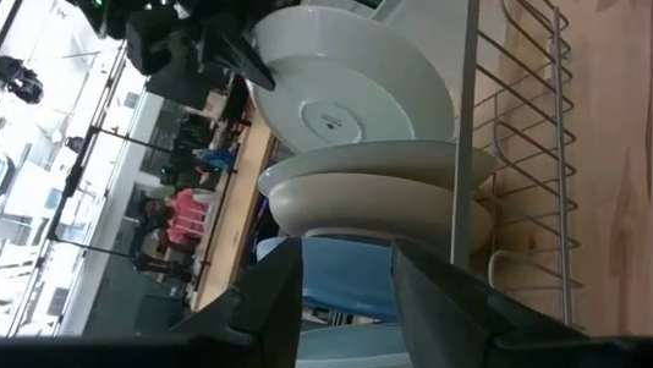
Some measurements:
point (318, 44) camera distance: 320 millimetres
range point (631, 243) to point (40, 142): 4134 millimetres
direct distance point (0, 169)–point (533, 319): 4212 millimetres
